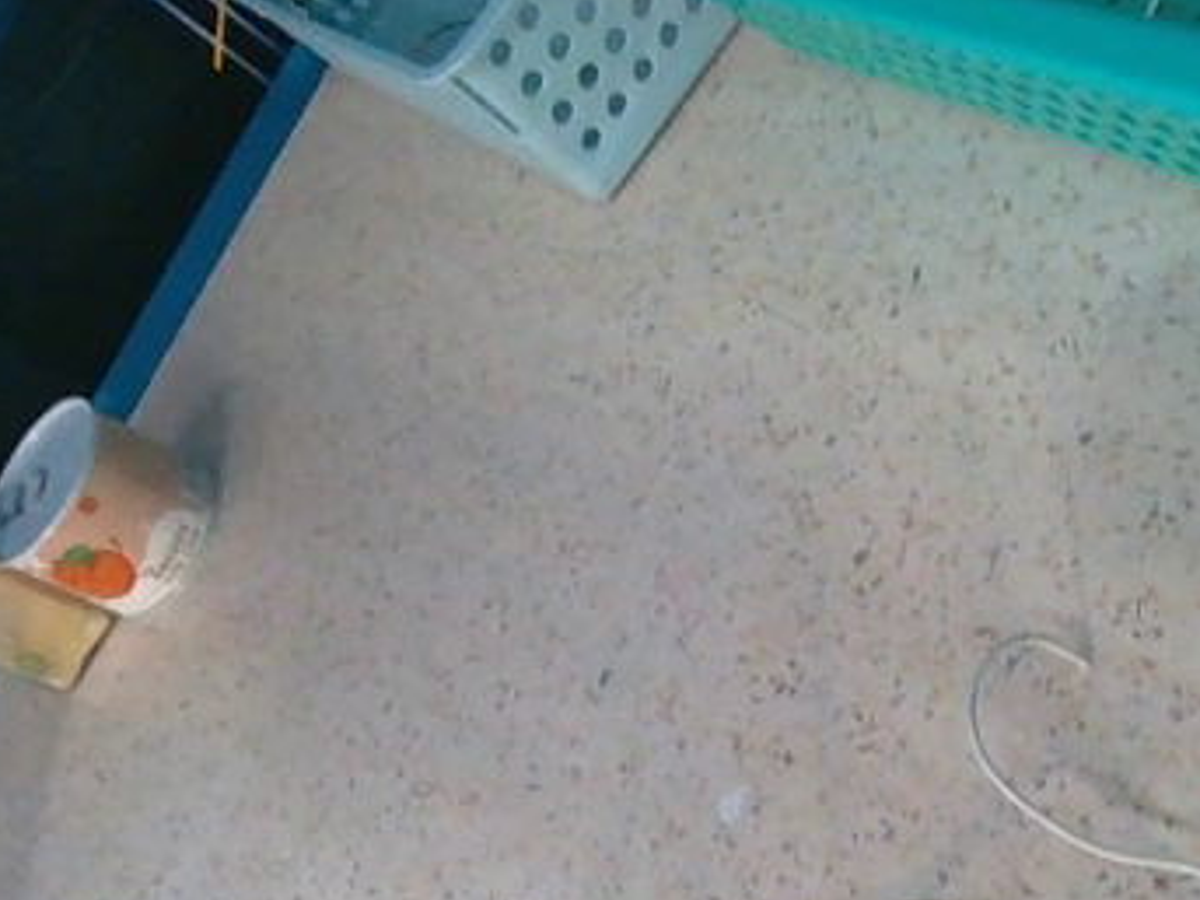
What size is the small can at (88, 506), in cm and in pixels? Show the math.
Actual size: about 8.9 cm
Edges: (11, 463), (191, 564)
Size in pixels = sqrt((191 - 11)^2 + (564 - 463)^2) = 206 px
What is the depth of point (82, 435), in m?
0.545
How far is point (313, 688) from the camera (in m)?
0.479
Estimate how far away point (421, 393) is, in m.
0.513
